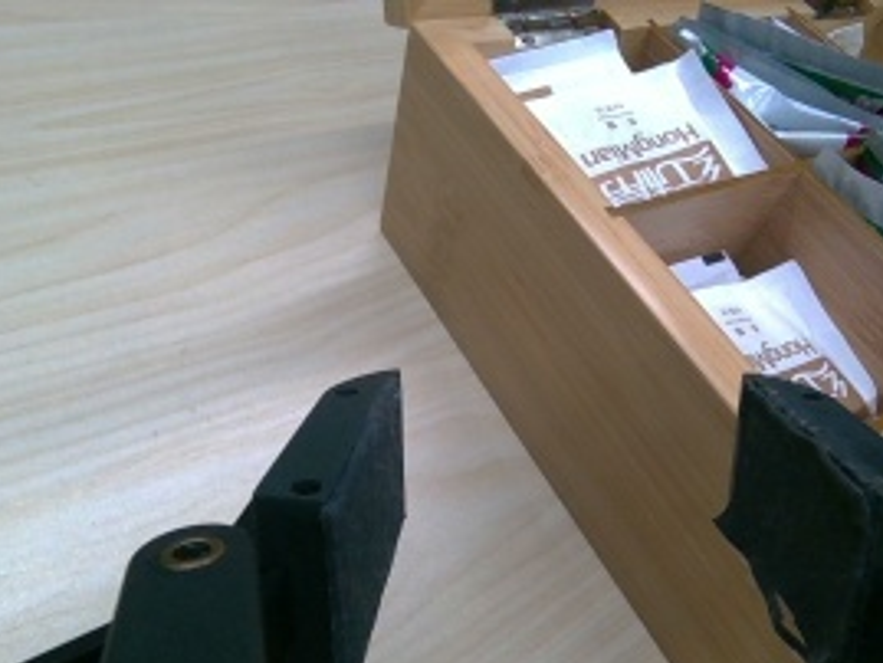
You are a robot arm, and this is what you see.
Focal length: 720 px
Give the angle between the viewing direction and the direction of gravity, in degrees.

41

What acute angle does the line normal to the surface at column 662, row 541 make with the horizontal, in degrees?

0

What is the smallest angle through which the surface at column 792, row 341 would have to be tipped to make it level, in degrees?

9

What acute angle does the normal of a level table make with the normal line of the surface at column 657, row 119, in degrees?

8

